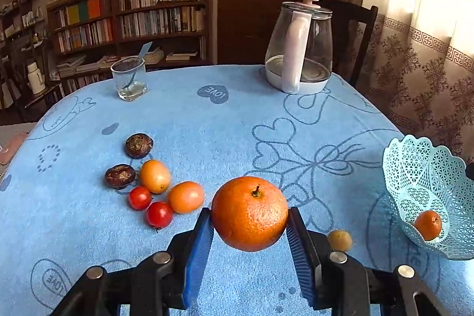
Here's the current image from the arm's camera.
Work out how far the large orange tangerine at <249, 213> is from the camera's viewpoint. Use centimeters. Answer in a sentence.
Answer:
The large orange tangerine at <249, 213> has a depth from the camera of 10.0 cm.
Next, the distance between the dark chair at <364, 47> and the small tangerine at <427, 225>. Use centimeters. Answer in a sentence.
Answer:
The dark chair and the small tangerine at <427, 225> sit about 109.5 cm from each other.
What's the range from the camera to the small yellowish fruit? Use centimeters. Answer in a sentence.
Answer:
The small yellowish fruit lies at roughly 21.1 cm from the camera.
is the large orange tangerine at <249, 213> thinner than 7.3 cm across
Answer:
yes
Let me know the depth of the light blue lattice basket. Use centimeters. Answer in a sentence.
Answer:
From the viewpoint of this photo, the light blue lattice basket is 29.0 cm away.
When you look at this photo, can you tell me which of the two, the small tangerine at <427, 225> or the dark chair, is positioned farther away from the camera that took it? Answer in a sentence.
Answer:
Measured from the camera, the farther of the small tangerine at <427, 225> and the dark chair is the dark chair.
